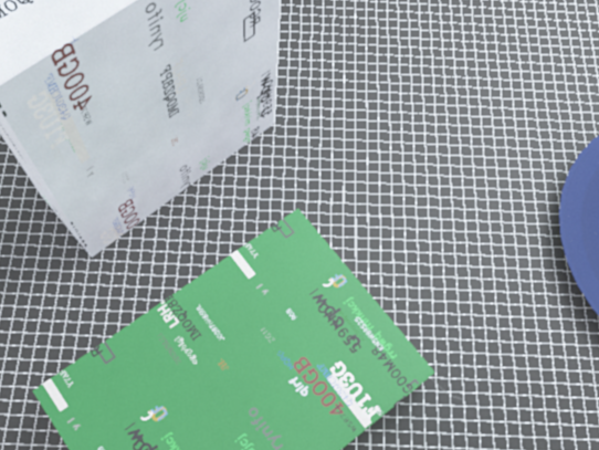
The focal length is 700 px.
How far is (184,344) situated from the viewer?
0.429 m

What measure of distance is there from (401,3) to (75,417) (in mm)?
409

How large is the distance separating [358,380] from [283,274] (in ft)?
0.269

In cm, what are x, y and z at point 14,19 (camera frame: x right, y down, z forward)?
(-12.7, -9.2, 31.0)

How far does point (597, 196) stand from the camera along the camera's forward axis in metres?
0.512

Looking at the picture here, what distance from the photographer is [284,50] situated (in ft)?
1.837

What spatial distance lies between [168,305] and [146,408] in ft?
0.211

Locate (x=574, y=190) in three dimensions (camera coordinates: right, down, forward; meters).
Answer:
(0.198, -0.025, 0.508)

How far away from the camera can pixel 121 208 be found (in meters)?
0.458

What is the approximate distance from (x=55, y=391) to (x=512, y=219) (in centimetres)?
33.4

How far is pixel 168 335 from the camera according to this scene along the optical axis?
1.411 feet

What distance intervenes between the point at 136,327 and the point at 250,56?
7.16 inches

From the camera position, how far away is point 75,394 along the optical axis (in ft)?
1.355

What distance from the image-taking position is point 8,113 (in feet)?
1.029

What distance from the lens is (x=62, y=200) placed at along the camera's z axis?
0.400m

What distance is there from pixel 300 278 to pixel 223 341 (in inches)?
2.50

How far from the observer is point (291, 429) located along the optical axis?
0.413 metres

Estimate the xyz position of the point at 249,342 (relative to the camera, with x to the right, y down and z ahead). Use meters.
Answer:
(-0.031, 0.073, 0.432)
